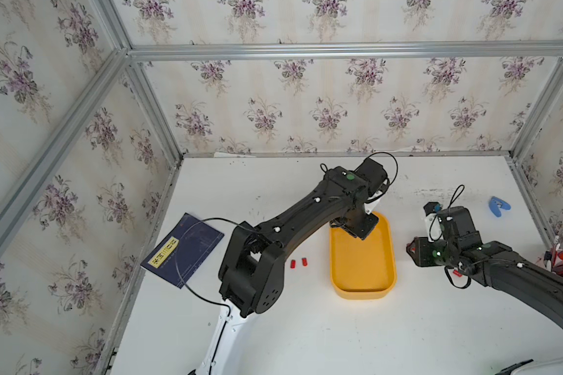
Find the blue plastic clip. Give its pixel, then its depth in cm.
(494, 202), 108.5 cm
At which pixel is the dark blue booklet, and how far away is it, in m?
(175, 259), 0.962 m
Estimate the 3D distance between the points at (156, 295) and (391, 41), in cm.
92.2
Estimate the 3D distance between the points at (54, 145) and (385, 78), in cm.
82.7
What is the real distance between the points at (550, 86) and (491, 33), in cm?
25.7
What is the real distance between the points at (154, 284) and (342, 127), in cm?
71.8
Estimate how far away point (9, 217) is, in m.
0.596
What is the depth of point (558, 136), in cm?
108.4
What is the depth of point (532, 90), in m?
1.081
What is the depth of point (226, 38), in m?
0.960
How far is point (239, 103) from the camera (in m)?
1.115
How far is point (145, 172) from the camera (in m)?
1.104
